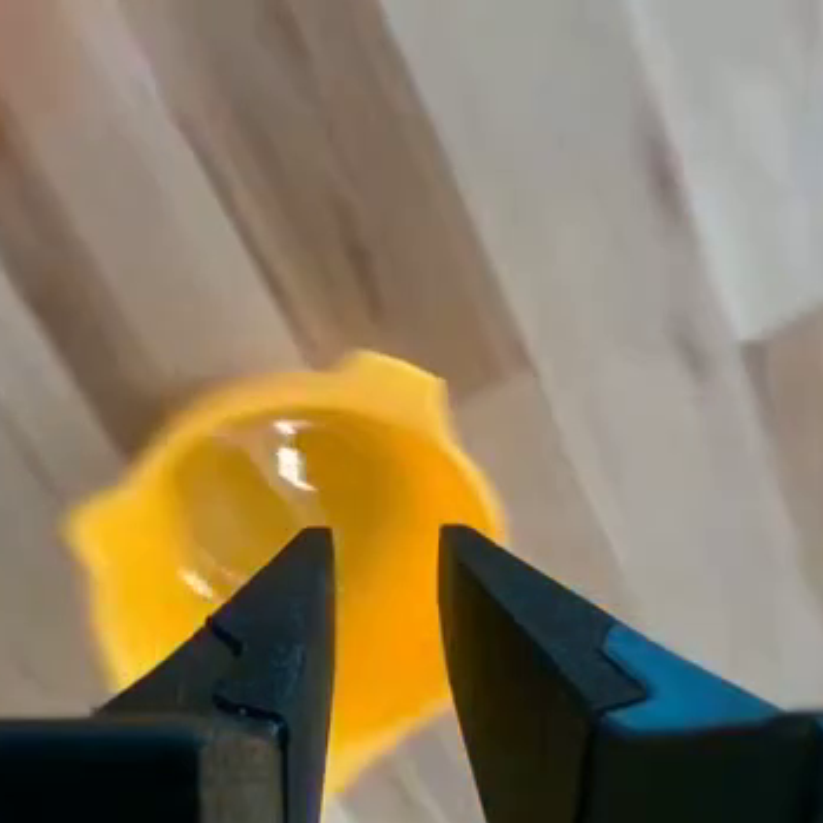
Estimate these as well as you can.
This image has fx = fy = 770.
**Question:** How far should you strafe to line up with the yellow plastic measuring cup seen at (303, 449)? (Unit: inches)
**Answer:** 0.6 inches to the left or so.

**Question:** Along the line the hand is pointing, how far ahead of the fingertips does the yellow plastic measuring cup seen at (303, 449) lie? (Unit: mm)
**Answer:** Estimated 56 millimetres.

